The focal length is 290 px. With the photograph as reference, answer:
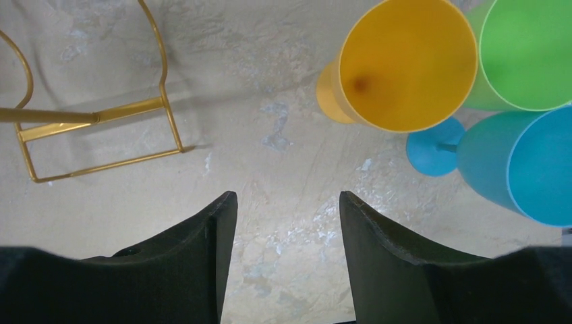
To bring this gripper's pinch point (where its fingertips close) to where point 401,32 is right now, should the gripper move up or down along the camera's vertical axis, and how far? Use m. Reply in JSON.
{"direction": "up", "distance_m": 0.109}

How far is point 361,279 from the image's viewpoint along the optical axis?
10.5cm

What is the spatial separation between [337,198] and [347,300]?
0.138 metres

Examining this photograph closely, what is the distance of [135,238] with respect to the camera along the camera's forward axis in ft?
1.167

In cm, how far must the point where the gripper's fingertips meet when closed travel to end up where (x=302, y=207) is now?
21.1

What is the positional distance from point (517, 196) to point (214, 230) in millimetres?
251

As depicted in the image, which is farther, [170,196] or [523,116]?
[170,196]

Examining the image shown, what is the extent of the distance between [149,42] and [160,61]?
0.024 metres

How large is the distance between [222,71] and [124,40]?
0.366ft

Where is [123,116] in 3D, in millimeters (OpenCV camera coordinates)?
(-166, -50, 288)

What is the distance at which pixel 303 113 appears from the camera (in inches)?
13.39

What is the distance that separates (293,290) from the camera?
14.72 inches

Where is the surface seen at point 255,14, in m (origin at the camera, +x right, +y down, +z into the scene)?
(-0.039, -0.168, 0.322)

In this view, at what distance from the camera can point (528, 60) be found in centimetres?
21.6

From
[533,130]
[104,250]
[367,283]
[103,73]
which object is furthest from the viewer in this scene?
[104,250]

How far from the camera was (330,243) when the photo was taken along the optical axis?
0.366m

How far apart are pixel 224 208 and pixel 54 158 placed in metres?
0.333

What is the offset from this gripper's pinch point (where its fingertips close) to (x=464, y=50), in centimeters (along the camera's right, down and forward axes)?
(10.6, -8.5, 2.5)

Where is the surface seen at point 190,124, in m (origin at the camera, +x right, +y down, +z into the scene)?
(-0.116, -0.049, 0.337)

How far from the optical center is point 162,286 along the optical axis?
2.48 inches

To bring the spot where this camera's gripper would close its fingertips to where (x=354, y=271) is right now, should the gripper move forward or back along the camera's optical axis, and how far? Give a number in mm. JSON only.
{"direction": "back", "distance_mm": 34}

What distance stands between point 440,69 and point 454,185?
0.217 meters

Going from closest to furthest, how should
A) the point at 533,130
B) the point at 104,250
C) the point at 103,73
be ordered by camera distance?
1. the point at 533,130
2. the point at 103,73
3. the point at 104,250

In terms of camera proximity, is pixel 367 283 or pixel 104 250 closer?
pixel 367 283

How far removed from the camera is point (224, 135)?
1.117 feet

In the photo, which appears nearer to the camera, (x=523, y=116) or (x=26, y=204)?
(x=523, y=116)

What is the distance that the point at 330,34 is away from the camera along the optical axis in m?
0.328
